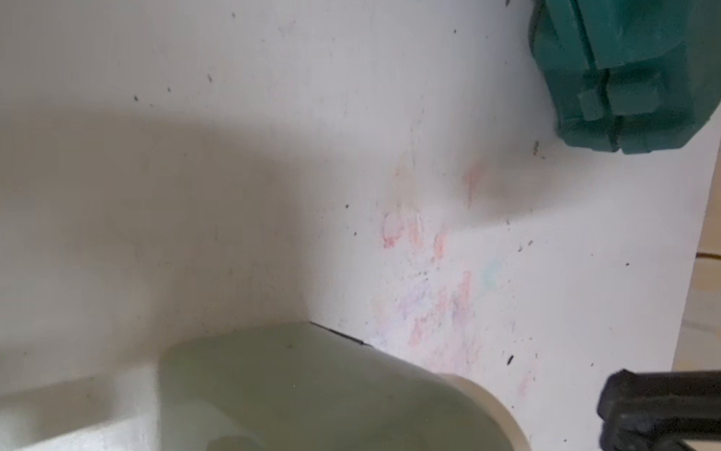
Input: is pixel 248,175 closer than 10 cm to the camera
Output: no
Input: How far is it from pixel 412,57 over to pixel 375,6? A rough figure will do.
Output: approx. 2 cm
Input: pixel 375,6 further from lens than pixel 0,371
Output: yes
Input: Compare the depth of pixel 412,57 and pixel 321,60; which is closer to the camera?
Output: pixel 321,60
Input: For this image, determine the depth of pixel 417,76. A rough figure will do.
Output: approx. 18 cm
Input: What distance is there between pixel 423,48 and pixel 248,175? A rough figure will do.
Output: approx. 8 cm
